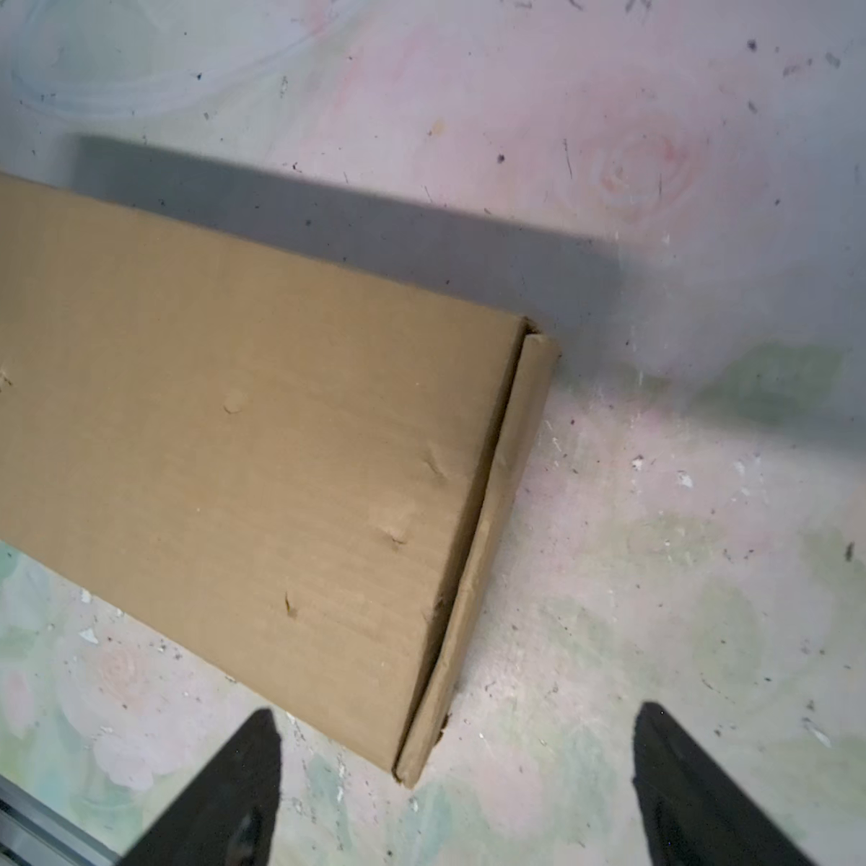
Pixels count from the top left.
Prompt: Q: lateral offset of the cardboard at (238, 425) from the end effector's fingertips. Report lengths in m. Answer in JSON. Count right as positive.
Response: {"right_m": -0.079}

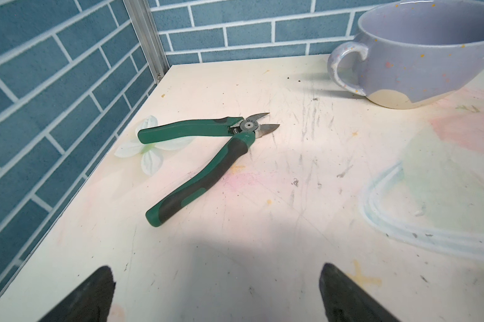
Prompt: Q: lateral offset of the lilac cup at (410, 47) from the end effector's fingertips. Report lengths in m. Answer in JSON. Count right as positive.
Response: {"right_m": 0.176}

